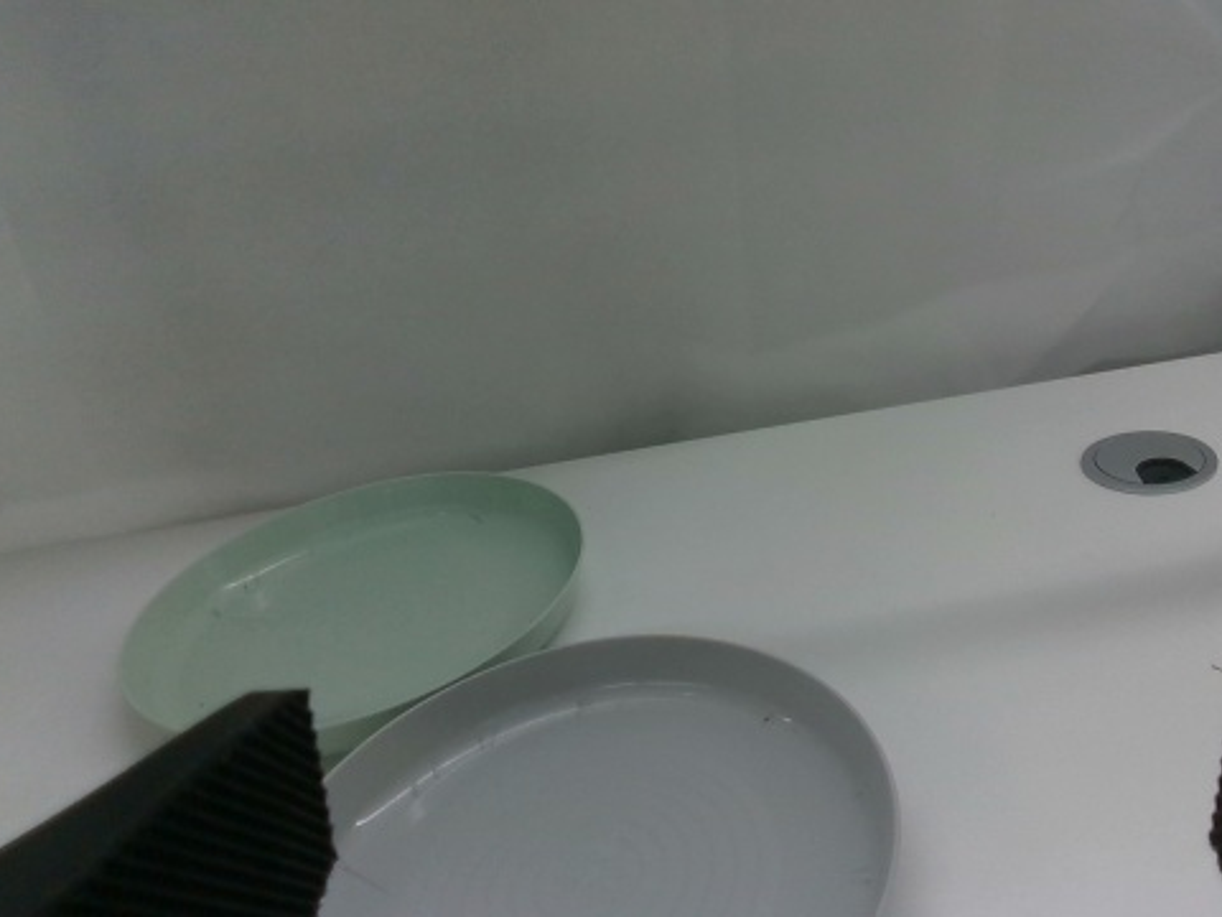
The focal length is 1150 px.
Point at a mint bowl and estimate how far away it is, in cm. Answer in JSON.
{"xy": [352, 599], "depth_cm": 51.3}
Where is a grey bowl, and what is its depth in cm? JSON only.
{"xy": [632, 778], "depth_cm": 37.4}
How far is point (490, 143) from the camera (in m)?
0.55
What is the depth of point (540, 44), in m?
0.53
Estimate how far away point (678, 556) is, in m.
0.50
